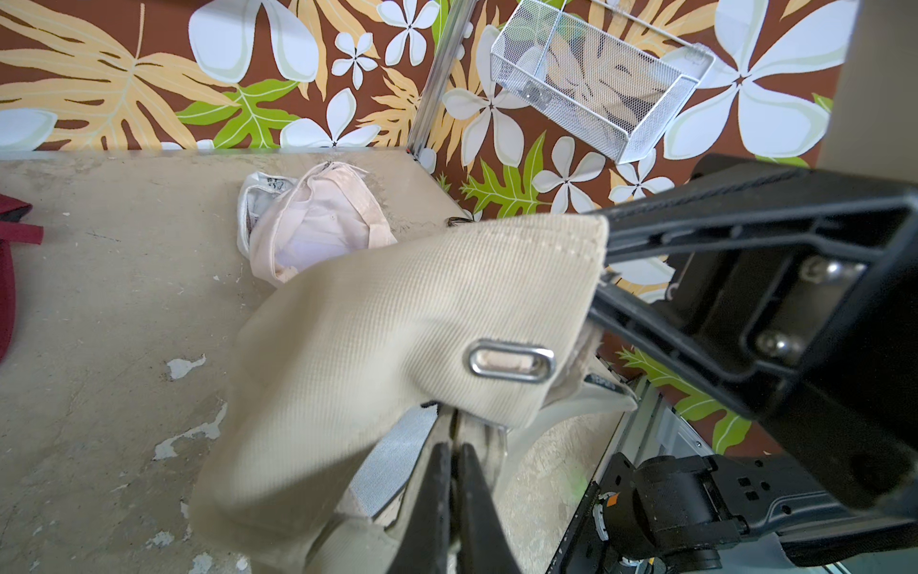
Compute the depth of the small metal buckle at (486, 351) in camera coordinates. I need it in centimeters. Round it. Around 8 centimeters
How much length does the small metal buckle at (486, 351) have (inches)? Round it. Around 1 inch
